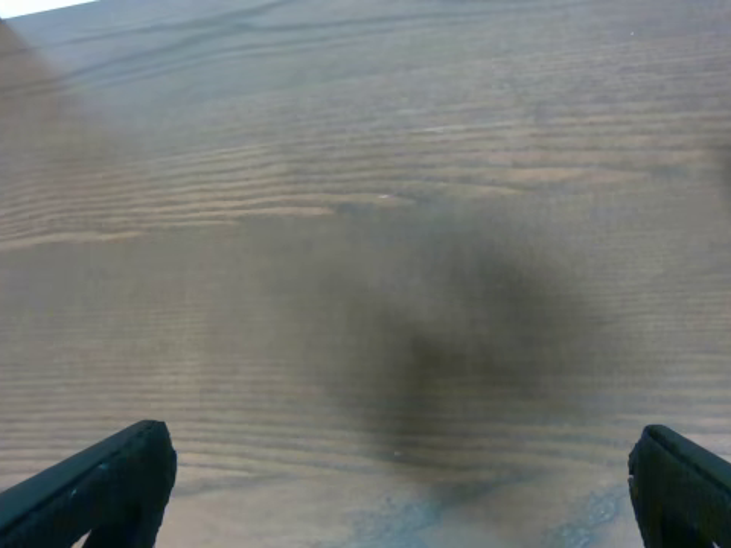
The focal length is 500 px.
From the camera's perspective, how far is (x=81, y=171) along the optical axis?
46.5cm

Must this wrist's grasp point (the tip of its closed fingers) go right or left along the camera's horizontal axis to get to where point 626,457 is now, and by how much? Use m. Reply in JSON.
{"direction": "right", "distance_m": 0.131}

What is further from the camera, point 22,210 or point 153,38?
point 153,38

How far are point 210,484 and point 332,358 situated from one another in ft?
0.335

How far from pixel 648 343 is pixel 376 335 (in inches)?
6.29

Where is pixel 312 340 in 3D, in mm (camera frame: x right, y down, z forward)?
(-33, 43, 326)

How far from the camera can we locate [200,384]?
13.02 inches

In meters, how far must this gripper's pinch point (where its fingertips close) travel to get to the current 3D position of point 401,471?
0.195

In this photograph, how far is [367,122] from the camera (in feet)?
1.328

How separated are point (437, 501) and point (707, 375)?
0.530ft

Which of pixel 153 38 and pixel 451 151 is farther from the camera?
pixel 153 38

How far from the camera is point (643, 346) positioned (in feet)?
0.887

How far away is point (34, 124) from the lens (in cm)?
51.8

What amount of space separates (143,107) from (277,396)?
332 millimetres

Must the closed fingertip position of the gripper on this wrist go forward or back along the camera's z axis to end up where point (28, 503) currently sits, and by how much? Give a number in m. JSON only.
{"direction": "back", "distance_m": 0.029}

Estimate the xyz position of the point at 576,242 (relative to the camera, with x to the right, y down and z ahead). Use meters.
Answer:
(0.136, -0.020, 0.310)

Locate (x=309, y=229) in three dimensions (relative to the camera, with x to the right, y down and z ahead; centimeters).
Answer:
(-4.0, -3.3, 36.8)

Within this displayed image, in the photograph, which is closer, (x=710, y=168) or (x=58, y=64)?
(x=710, y=168)

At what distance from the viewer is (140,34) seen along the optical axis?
54.9 cm

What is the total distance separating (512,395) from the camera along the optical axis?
27.7 cm

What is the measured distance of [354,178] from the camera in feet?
1.249

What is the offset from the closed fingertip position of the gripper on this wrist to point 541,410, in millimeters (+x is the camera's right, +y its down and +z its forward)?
(93, 42, 174)

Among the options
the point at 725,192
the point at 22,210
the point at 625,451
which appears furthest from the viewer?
the point at 22,210

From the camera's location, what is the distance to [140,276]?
38.7cm

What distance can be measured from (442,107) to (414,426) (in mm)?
250

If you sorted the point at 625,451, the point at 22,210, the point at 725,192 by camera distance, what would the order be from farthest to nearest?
the point at 22,210 → the point at 725,192 → the point at 625,451

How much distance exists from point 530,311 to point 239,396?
7.48 inches
